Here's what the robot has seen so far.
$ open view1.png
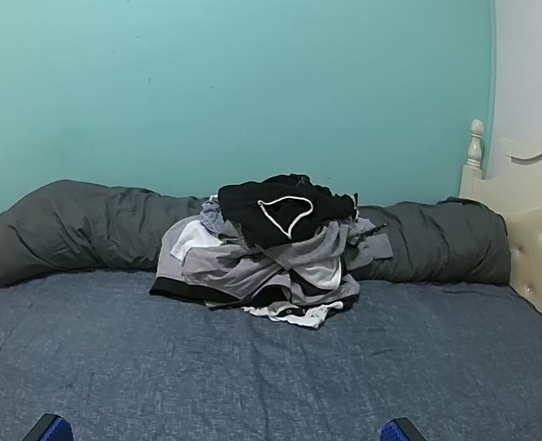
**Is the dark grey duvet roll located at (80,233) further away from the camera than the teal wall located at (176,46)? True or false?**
false

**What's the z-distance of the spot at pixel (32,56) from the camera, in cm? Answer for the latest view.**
approximately 113 cm

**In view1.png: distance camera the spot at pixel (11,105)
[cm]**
approximately 116 cm

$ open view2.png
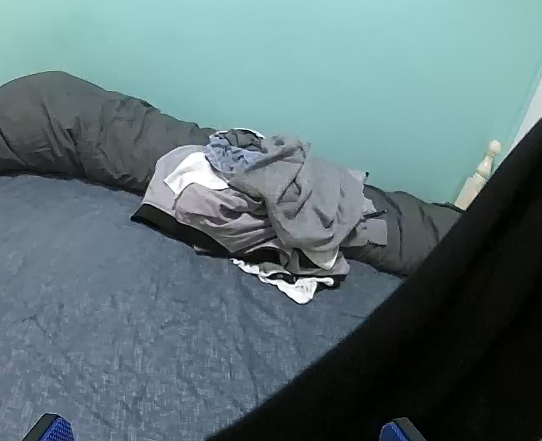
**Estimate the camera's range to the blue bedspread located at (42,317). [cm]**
approximately 47 cm

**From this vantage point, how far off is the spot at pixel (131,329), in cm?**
approximately 54 cm

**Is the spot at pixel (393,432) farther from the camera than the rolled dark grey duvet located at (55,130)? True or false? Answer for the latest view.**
false

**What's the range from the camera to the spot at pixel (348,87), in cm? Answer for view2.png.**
approximately 126 cm

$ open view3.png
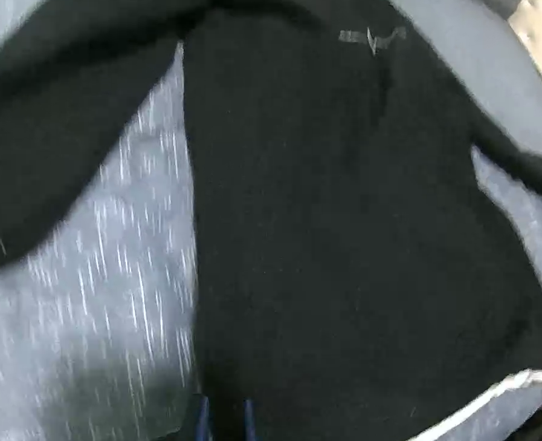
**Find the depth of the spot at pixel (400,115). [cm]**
approximately 33 cm

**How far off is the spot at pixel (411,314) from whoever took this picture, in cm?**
approximately 24 cm

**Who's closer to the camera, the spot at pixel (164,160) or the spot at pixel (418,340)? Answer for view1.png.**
the spot at pixel (418,340)

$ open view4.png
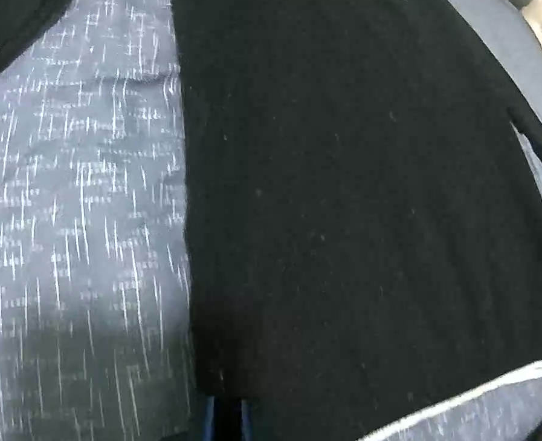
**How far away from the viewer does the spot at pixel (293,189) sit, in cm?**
approximately 20 cm

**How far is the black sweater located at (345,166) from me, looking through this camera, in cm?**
approximately 22 cm

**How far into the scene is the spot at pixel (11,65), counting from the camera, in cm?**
approximately 15 cm

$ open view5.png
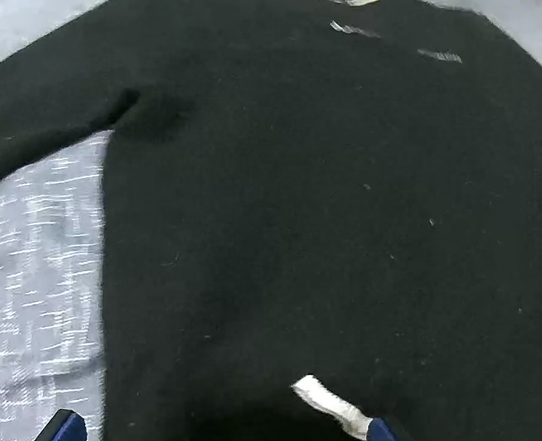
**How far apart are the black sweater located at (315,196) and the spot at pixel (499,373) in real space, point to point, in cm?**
approximately 11 cm

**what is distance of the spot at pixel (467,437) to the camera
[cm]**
approximately 10 cm

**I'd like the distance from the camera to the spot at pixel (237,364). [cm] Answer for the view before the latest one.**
approximately 15 cm

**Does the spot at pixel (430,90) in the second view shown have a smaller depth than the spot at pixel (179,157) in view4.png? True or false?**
false

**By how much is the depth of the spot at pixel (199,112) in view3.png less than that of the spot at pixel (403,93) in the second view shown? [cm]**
106 cm

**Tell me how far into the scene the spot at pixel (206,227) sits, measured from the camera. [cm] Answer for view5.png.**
approximately 14 cm

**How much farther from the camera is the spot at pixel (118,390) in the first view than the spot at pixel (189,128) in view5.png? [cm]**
40 cm

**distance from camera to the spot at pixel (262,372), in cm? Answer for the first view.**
approximately 68 cm

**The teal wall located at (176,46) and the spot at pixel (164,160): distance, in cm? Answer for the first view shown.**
approximately 43 cm

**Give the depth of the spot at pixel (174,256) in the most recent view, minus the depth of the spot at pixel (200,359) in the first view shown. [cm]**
-55 cm

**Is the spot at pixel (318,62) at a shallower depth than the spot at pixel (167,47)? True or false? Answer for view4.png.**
false

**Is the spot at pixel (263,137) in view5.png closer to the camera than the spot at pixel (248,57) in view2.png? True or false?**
true

